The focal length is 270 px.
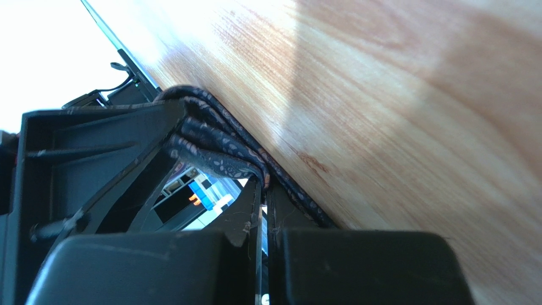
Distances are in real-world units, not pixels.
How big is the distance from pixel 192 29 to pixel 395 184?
3.93 inches

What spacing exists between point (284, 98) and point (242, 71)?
2.3 centimetres

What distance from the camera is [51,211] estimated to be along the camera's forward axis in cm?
13.5

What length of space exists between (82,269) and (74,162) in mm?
141

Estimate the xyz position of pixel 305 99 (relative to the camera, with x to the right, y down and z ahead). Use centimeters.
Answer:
(1.0, -1.4, 7.5)

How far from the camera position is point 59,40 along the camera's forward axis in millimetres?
649

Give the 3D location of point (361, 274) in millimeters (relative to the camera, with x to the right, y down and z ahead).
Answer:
(11, 14, 31)

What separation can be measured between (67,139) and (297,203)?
131 millimetres

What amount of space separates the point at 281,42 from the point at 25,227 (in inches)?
5.45

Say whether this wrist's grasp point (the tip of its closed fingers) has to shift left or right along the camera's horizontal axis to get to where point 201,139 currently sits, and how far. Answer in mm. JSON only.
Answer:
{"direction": "left", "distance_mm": 37}

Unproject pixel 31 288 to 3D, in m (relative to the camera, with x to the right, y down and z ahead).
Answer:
(-0.101, 0.058, 0.115)

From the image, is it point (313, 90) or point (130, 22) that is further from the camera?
point (130, 22)

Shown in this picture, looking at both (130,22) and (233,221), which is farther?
(130,22)

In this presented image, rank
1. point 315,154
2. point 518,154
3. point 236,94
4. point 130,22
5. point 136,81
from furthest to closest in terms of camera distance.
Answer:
1. point 136,81
2. point 130,22
3. point 236,94
4. point 315,154
5. point 518,154

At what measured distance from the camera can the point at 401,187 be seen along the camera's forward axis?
6.3 cm

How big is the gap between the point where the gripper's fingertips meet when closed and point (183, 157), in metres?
0.054

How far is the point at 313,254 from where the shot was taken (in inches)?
1.26

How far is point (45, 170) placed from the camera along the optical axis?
5.50 inches

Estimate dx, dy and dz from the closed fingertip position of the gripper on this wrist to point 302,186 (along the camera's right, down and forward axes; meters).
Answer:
(0.017, -0.001, -0.023)

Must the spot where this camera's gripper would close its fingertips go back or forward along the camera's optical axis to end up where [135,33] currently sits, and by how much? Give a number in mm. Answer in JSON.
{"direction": "forward", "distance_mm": 107}

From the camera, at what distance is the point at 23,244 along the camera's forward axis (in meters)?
0.118

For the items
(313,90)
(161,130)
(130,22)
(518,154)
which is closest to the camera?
(518,154)

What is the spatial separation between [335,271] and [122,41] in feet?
1.595

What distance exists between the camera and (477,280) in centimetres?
6.1

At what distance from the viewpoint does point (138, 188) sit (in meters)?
0.171

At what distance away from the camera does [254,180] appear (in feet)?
0.445

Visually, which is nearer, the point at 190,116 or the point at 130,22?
the point at 190,116
